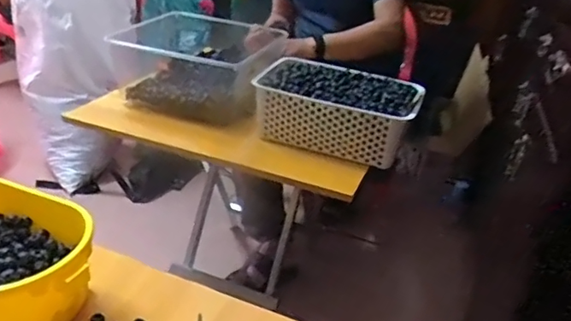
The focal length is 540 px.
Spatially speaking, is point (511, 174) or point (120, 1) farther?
point (120, 1)

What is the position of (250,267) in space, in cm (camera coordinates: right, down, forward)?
(-8.7, 27.0, 136.5)

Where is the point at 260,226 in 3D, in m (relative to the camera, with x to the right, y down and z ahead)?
(-0.072, 0.190, 1.553)

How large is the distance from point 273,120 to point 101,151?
0.940m

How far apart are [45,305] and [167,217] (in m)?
1.304

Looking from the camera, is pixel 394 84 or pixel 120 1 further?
pixel 120 1

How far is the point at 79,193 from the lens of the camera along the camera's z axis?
175.3 centimetres

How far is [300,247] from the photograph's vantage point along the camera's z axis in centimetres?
155.3

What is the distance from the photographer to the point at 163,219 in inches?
71.47

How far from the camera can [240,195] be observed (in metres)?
1.558

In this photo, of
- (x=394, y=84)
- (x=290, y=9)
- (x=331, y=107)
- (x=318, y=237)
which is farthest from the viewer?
(x=290, y=9)

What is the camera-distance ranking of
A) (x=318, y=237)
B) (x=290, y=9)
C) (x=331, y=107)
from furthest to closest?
(x=290, y=9), (x=318, y=237), (x=331, y=107)

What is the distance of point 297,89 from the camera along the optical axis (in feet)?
3.366

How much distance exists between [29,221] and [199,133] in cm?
50.2

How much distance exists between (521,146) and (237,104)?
1.751 feet

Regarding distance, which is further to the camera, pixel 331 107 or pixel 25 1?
pixel 25 1

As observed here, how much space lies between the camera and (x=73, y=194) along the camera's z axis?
174.2 cm

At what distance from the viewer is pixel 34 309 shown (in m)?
0.518

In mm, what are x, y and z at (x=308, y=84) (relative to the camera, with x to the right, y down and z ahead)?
(44, -146, 1046)

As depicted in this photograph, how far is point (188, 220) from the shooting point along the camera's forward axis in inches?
71.82

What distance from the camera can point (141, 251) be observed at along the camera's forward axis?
5.937 feet

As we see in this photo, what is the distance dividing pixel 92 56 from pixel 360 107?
108.2 centimetres

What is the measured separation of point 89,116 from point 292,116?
0.448 metres
